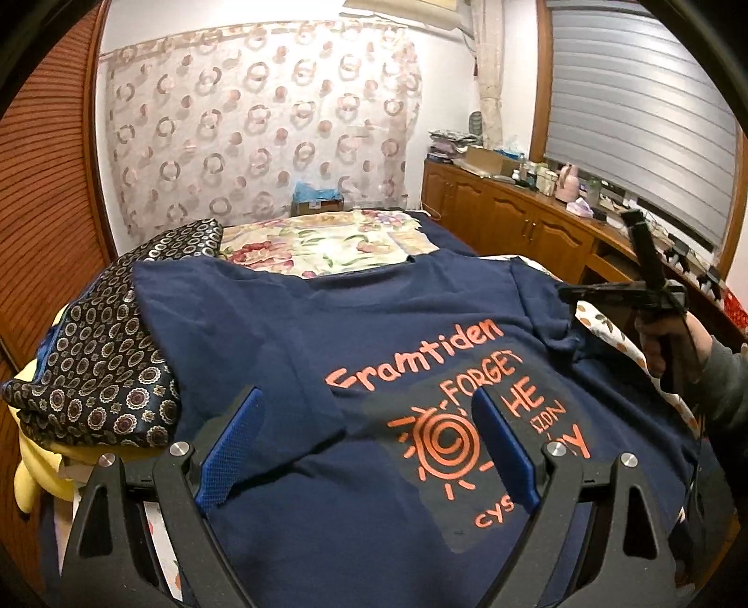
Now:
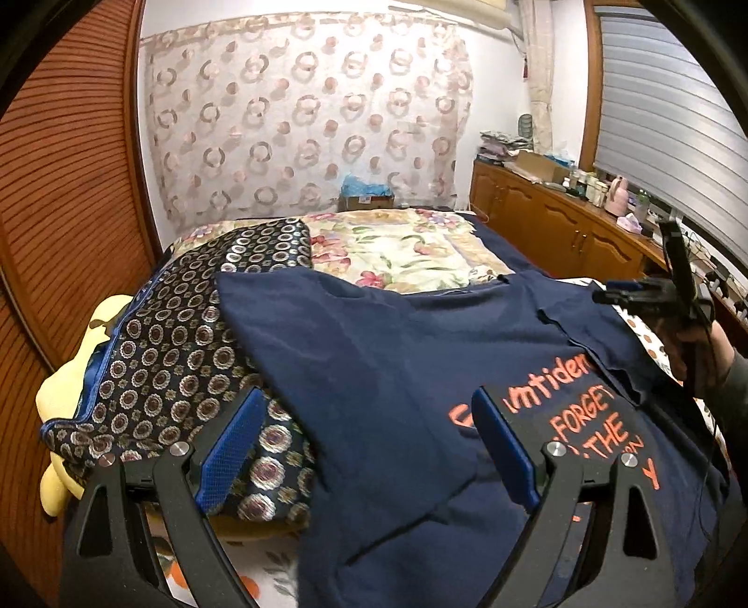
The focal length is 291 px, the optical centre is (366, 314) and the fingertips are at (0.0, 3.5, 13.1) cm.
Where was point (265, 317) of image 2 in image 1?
[164, 293]
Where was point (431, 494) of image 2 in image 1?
[294, 446]
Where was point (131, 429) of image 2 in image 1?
[65, 384]
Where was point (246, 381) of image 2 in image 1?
[143, 342]
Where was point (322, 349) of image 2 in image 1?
[205, 317]
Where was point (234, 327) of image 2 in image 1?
[140, 302]
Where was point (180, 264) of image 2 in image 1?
[117, 263]
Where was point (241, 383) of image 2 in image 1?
[140, 343]
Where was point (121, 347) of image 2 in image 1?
[66, 328]
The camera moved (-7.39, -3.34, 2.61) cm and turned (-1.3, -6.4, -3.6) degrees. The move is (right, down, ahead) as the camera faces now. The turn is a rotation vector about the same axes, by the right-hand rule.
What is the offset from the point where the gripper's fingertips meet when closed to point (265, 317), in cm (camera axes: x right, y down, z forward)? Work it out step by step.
In image 1: (164, 293)
Lens distortion: too large to triangulate
Depth by eye ≈ 18.2 cm
Right of the camera ≈ -6.6 cm
Down from the camera ≈ 0.1 cm
From the fingertips = (right, down, depth) - fingertips = (-6.6, 0.1, 18.2) - (0.0, 3.5, 13.1) = (-6.6, -3.4, 5.1) cm
Between the fingers? no
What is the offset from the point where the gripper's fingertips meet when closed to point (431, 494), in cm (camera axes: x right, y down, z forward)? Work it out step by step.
In image 1: (294, 446)
Lens distortion: too large to triangulate
Depth by eye ≈ 15.4 cm
Right of the camera ≈ 4.1 cm
Down from the camera ≈ 11.3 cm
From the fingertips = (right, down, depth) - fingertips = (4.1, 11.3, 15.4) - (0.0, 3.5, 13.1) = (4.1, 7.8, 2.3) cm
Between the fingers? no
